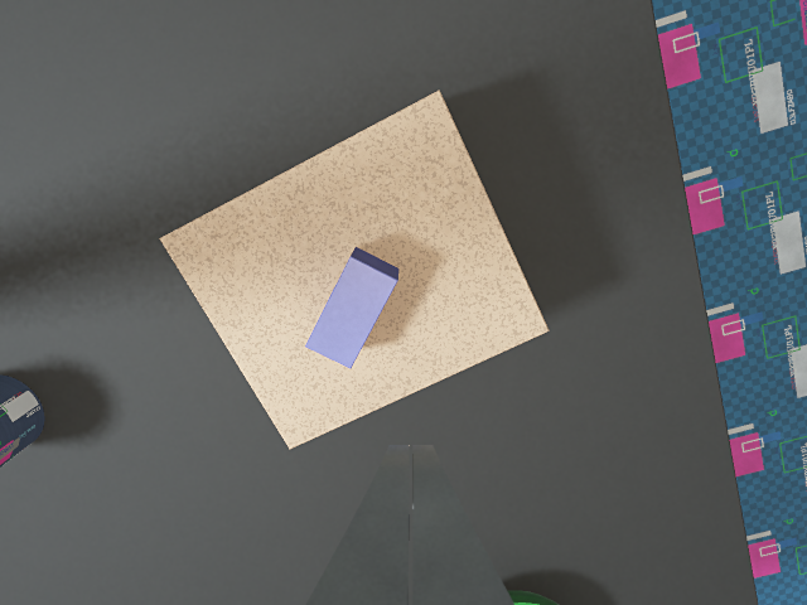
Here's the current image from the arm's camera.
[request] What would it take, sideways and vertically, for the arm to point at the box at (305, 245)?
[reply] Left: 2.8 in and up: 1.0 in
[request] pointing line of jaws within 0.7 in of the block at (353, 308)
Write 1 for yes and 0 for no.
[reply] 0
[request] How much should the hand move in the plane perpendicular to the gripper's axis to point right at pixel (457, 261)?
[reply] Right: 1.2 in and up: 0.5 in
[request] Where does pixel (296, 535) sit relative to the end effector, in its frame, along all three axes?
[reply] Left: 4.4 in, down: 10.9 in and forward: 12.7 in
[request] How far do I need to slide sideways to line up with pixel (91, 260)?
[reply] Left: 10.7 in
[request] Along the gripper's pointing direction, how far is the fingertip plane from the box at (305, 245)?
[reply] 8.9 in
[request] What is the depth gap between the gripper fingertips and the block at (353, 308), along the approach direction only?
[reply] 7.5 in
